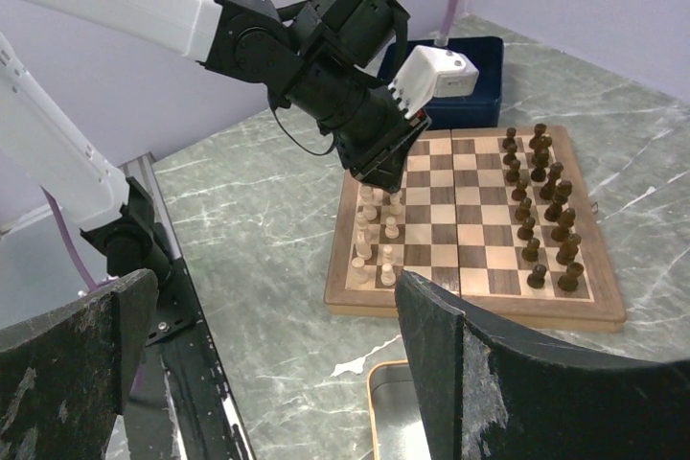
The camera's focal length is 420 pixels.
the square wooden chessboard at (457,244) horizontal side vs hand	right
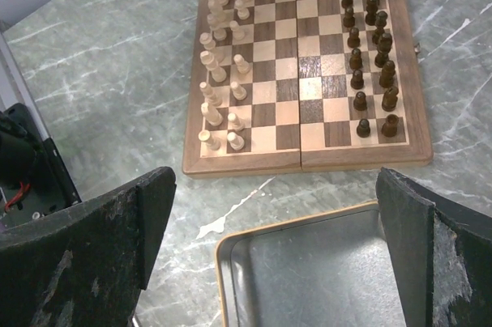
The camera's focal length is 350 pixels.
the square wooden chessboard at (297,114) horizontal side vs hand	right
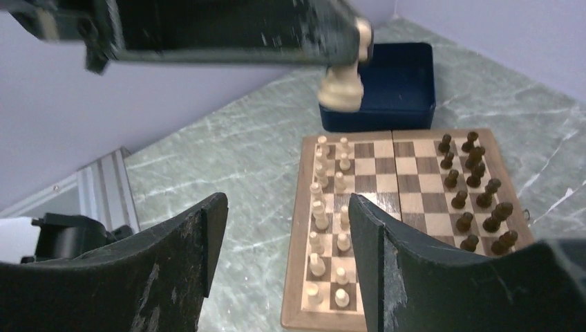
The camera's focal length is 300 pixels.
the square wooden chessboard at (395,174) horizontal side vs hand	right
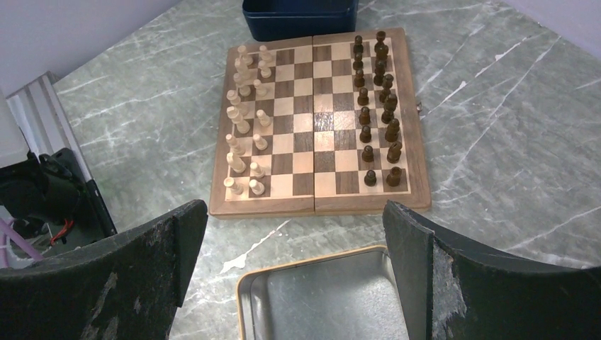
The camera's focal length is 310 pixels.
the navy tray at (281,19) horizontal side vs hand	left
